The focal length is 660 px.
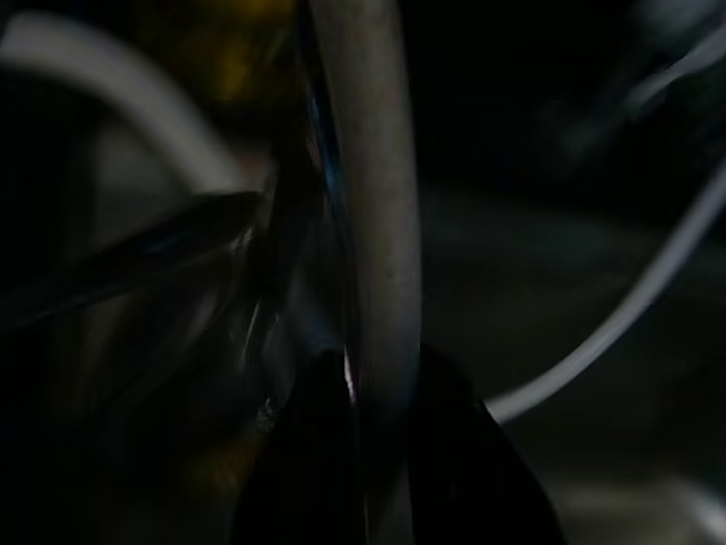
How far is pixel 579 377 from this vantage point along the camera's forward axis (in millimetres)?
386

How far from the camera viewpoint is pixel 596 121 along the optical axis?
36.1 cm

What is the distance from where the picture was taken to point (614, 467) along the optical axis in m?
0.460

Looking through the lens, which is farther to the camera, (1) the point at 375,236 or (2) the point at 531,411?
(2) the point at 531,411

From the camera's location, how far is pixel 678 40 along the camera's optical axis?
1.059 feet

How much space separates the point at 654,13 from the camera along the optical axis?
33.8cm

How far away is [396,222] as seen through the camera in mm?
75

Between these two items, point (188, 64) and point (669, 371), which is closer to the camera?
point (188, 64)

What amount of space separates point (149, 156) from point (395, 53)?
18.1 centimetres

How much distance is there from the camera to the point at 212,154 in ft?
0.783

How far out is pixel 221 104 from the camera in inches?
10.67

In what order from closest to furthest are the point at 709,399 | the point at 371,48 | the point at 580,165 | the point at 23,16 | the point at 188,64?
the point at 371,48
the point at 23,16
the point at 188,64
the point at 580,165
the point at 709,399

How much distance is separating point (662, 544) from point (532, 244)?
27.4 centimetres

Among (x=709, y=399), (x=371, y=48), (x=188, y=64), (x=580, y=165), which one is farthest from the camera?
(x=709, y=399)

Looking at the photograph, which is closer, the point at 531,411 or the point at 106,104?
the point at 106,104

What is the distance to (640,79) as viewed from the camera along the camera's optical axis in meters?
0.341

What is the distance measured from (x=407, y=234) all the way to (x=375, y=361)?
18 mm

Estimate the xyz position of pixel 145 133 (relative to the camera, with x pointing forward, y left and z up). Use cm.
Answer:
(22.8, 7.8, 5.0)

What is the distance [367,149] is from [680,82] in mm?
309

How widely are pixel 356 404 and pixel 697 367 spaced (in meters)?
0.382

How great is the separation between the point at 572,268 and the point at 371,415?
0.264m

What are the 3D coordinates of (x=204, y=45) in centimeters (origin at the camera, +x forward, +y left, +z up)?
(26.3, 6.5, 9.3)

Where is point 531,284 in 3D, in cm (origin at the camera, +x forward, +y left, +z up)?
(33.0, -8.2, -0.6)
